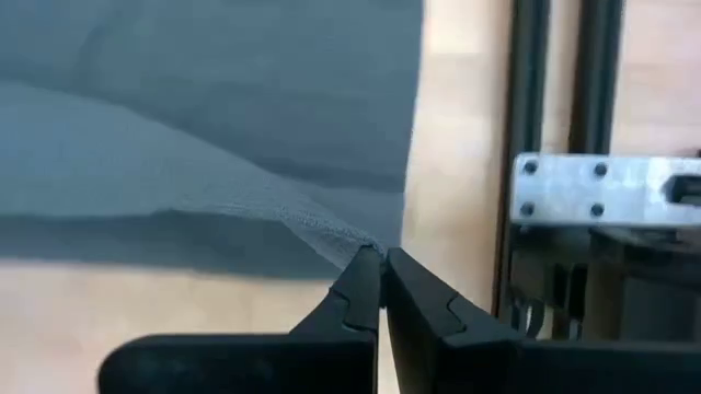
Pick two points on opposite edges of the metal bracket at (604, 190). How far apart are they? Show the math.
Physical size ≈ 12.4 cm
Edge pixels: (512, 188), (673, 192)
Size in the image = sqrt((673 - 512)^2 + (192 - 188)^2) = 161 px
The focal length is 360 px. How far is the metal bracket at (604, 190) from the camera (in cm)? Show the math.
Distance from the camera = focal length * physical size / size in the image = 360 * 12.4 / 161 = 27.7 cm
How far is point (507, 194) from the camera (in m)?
0.27
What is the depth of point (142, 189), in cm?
24.7
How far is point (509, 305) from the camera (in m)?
0.27
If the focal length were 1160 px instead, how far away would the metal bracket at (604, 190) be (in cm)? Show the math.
Distance from the camera = focal length * physical size / size in the image = 1160 * 12.4 / 161 = 89.3 cm
